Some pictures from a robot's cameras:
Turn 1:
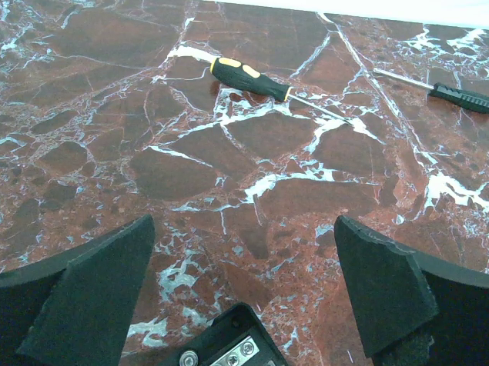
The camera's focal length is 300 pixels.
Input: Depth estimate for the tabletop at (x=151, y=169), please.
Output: Roughly 25.2 cm
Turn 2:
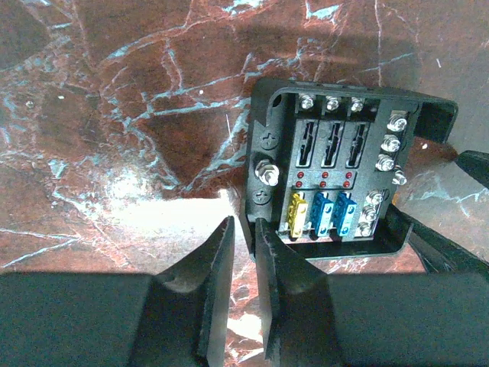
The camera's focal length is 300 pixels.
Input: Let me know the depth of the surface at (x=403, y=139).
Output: Roughly 14.3 cm
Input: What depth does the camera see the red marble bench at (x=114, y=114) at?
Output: Roughly 13.2 cm
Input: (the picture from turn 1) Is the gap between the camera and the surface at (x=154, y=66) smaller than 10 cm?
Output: No
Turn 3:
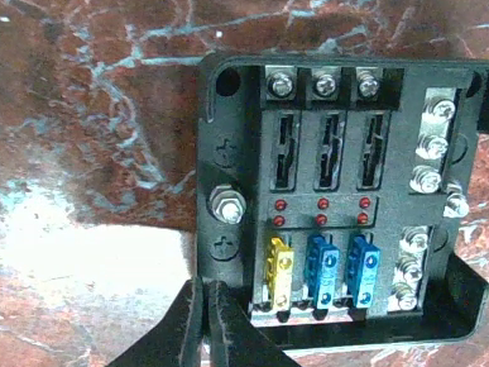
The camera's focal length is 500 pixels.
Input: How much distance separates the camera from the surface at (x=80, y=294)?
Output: Roughly 16.6 cm
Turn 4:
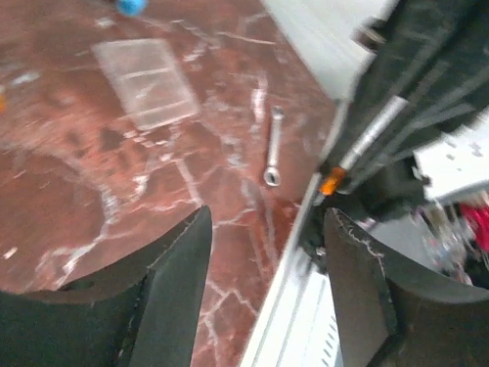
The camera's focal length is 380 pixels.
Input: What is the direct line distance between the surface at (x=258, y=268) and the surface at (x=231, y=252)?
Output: Roughly 4.1 cm
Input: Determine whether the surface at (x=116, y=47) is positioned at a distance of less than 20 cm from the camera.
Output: No
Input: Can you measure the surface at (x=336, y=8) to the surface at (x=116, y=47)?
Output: Roughly 42.7 cm
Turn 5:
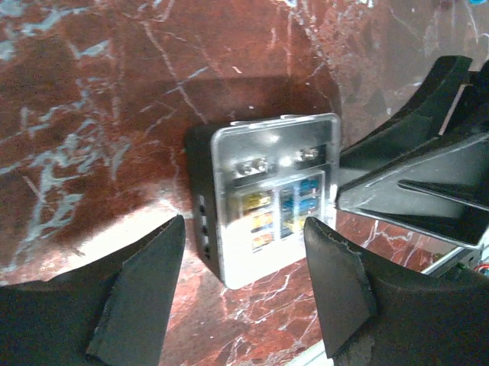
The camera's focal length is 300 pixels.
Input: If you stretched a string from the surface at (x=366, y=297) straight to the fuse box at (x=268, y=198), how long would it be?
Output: Roughly 9.0 cm
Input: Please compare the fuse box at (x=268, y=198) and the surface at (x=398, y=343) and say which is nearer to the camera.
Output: The surface at (x=398, y=343)
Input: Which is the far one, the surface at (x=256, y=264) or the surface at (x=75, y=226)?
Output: The surface at (x=256, y=264)
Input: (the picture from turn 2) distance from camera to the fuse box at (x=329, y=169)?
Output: Roughly 14.0 cm
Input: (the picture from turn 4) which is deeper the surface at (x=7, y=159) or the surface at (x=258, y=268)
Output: The surface at (x=258, y=268)
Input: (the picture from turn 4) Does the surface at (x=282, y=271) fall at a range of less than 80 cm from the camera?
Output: Yes
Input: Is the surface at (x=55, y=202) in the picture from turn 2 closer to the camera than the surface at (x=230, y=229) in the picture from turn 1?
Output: Yes
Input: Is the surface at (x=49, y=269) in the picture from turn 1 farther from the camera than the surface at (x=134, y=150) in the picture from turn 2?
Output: No
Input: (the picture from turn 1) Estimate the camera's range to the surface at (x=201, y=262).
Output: Roughly 21.5 cm
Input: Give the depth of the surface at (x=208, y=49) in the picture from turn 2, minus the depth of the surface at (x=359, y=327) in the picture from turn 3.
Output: -3.0 cm
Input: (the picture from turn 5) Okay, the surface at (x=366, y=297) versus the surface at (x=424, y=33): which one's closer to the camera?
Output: The surface at (x=366, y=297)
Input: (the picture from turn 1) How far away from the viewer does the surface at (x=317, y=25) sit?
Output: Roughly 40.5 cm
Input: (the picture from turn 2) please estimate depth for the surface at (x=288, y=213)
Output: Roughly 14.4 cm
